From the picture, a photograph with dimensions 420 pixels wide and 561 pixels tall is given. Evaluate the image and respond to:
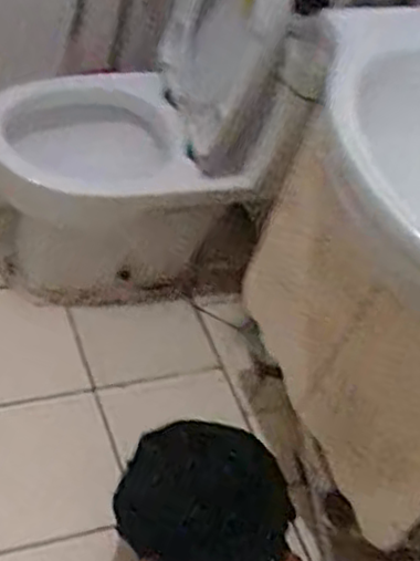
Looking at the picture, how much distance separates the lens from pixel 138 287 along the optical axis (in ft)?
6.278

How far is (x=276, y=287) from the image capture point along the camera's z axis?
1365mm

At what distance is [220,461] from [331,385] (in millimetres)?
291

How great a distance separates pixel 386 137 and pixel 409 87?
0.311 feet

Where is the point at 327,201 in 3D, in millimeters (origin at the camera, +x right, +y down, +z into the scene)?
(176, -118, 1253)

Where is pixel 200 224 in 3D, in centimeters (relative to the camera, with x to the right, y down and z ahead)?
(-2.4, -12.2, 176.4)

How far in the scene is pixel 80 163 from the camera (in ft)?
5.184

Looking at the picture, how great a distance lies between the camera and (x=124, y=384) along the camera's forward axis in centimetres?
177.5

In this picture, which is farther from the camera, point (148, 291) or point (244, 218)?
point (148, 291)

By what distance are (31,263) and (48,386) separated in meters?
0.332

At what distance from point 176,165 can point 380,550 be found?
863 millimetres

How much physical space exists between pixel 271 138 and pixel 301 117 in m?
0.078

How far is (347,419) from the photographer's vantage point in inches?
51.37

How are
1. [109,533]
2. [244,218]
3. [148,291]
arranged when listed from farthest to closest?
[148,291]
[244,218]
[109,533]

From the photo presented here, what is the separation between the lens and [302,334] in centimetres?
133.0

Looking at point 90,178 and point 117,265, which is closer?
point 90,178

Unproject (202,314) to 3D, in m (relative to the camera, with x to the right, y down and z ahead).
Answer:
(-0.020, 0.083, 1.887)

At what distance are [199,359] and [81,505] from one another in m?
0.462

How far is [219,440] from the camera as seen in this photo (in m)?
1.474

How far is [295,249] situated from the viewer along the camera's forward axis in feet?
4.338

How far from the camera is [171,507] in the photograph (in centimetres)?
147.7

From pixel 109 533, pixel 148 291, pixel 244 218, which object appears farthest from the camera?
pixel 148 291

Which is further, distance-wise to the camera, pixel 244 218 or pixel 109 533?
pixel 244 218
